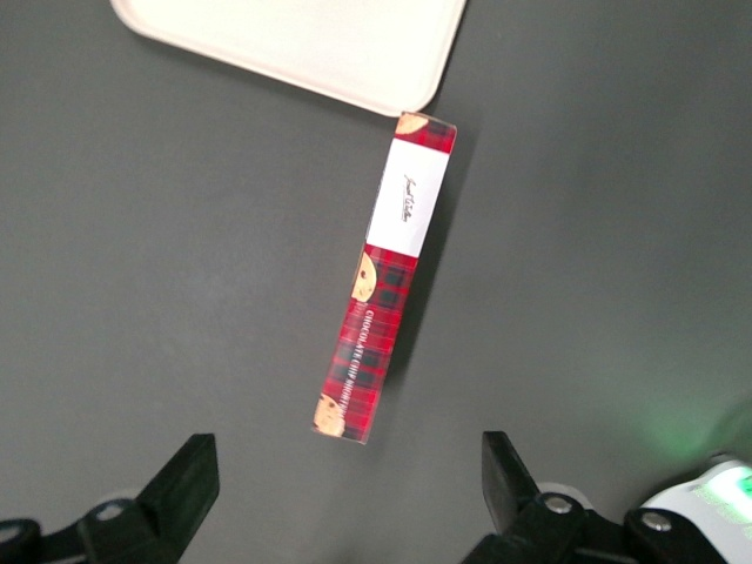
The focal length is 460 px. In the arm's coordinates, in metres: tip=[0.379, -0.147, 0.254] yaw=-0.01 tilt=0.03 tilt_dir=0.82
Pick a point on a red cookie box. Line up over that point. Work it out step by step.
Red cookie box: pixel (388, 283)
Spot straight below the gripper: (356, 330)
Gap right in the image ≈ 0.023 m
Gap up in the image ≈ 0.032 m
Image right, in the arm's axes = (cos(yaw), sin(yaw)) = (cos(-0.01), sin(-0.01)) = (1.000, -0.010)
Image up, in the arm's axes = (-sin(yaw), cos(yaw)) = (0.010, 1.000)
Move = gap right · image right + gap up · image up = 0.023 · (1.000, -0.010) + 0.032 · (0.010, 1.000) = (0.023, 0.032) m
Target = tip + move = (0.379, -0.147) + (0.023, 0.032) = (0.402, -0.115) m
Length of the move = √(0.023² + 0.032²) = 0.039 m
Already lined up (within 0.02 m)? 0.039 ≥ 0.02, so no
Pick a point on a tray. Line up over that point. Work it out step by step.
Tray: pixel (295, 35)
Spot straight below the gripper: (356, 330)
Gap right in the image ≈ -0.048 m
Gap up in the image ≈ 0.226 m
Image right, in the arm's axes = (cos(yaw), sin(yaw)) = (cos(-0.01), sin(-0.01)) = (1.000, -0.010)
Image up, in the arm's axes = (-sin(yaw), cos(yaw)) = (0.010, 1.000)
Move = gap right · image right + gap up · image up = -0.048 · (1.000, -0.010) + 0.226 · (0.010, 1.000) = (-0.046, 0.226) m
Target = tip + move = (0.379, -0.147) + (-0.046, 0.226) = (0.333, 0.079) m
Length of the move = √((-0.046)² + 0.226²) = 0.231 m
Already lined up (within 0.02 m)? 0.231 ≥ 0.02, so no
